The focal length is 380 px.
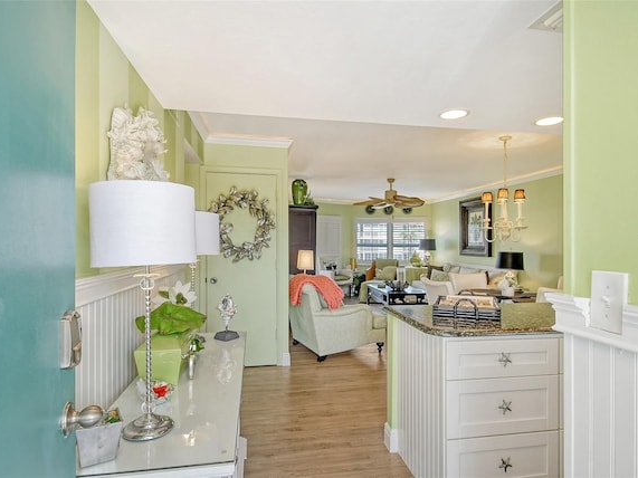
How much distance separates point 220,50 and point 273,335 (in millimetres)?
3084

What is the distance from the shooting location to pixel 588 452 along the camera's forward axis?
873 millimetres

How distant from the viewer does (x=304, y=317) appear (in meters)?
4.43

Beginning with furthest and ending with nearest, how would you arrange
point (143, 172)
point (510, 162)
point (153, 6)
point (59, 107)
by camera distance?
1. point (510, 162)
2. point (143, 172)
3. point (153, 6)
4. point (59, 107)

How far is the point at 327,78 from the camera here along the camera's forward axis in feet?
6.05

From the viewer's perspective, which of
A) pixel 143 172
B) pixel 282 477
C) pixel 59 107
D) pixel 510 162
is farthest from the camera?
pixel 510 162

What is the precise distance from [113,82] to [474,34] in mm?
1441

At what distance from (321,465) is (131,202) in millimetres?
1950

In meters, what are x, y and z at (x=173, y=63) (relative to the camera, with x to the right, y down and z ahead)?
(-0.64, -0.78, 1.70)

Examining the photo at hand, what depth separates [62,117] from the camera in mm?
826

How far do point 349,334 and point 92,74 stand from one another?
11.7ft

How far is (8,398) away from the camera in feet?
2.04

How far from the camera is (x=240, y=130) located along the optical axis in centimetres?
375

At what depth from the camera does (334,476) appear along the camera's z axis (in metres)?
2.15

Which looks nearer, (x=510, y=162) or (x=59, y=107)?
(x=59, y=107)

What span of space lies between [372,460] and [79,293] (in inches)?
74.1

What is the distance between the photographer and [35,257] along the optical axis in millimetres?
707

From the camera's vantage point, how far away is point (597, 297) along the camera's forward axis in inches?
32.9

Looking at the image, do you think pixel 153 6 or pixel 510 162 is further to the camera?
pixel 510 162

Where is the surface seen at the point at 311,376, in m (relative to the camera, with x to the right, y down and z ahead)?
(-0.08, 1.35, 3.76)

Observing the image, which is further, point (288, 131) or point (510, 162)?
point (510, 162)

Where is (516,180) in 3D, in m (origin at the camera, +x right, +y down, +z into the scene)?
(3.32, -0.98, 6.41)

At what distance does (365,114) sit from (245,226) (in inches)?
82.0
